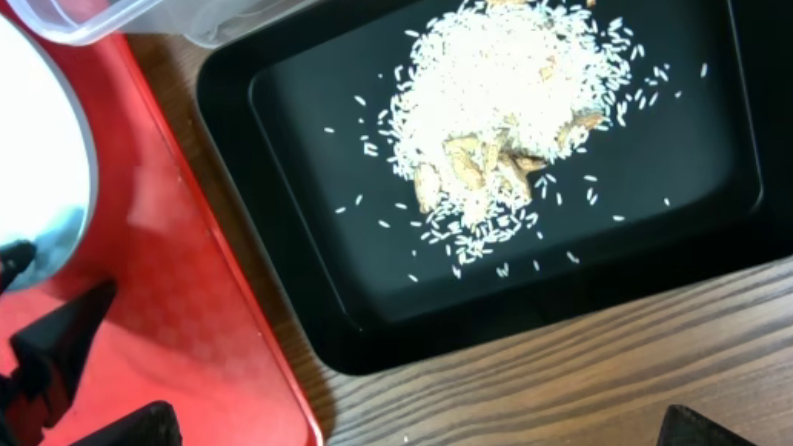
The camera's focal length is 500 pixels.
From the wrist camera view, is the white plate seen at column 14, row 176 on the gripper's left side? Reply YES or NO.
YES
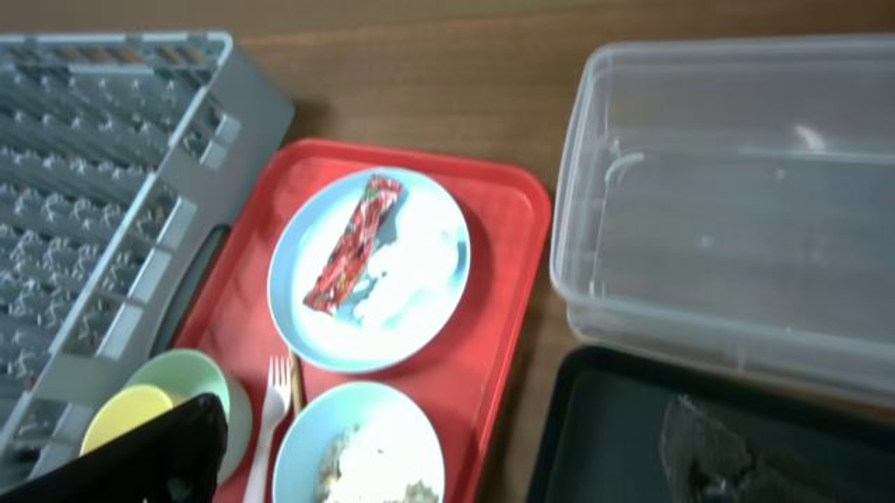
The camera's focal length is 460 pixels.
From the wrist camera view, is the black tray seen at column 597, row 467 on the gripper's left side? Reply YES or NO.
NO
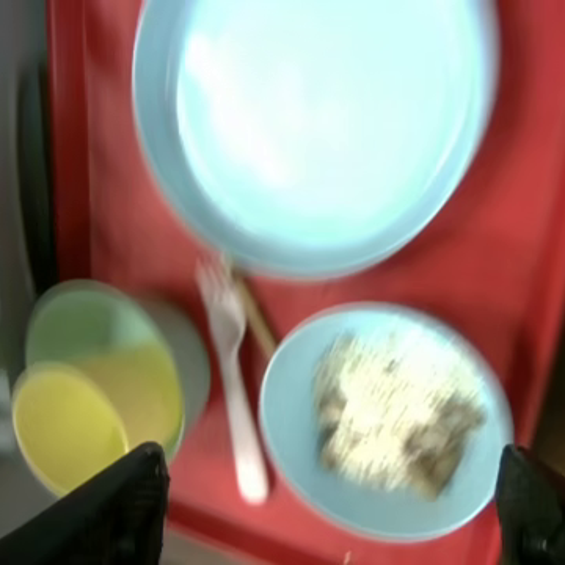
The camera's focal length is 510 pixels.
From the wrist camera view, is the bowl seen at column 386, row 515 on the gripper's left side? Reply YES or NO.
NO
